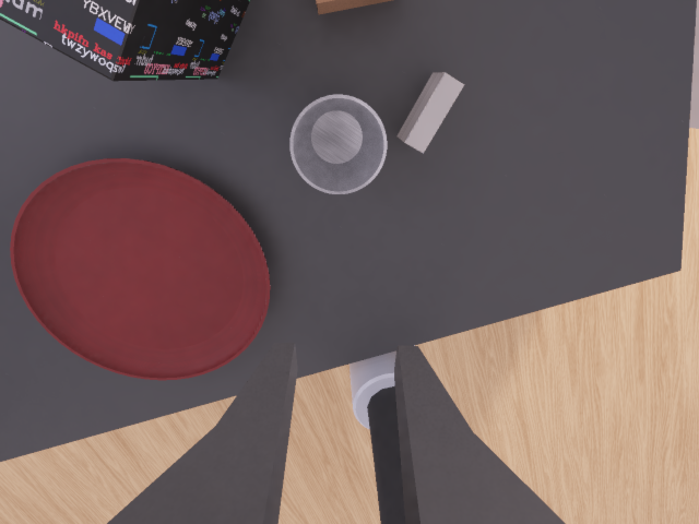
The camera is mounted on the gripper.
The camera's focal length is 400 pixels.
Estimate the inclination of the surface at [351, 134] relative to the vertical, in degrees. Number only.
90

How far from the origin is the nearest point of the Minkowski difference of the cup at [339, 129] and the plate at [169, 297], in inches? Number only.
2.8

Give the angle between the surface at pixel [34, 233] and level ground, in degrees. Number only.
26

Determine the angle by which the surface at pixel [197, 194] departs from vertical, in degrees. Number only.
69

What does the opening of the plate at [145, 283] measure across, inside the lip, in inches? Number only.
8.7

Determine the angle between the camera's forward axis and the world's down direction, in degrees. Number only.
25

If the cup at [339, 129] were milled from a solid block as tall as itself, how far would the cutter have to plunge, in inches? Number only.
1.9

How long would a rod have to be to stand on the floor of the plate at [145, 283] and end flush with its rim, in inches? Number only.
0.6

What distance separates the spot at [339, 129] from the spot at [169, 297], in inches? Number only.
9.1

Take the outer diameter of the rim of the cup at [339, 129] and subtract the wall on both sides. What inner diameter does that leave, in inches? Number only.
2.6

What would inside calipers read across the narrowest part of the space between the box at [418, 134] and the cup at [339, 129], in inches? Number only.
0.6

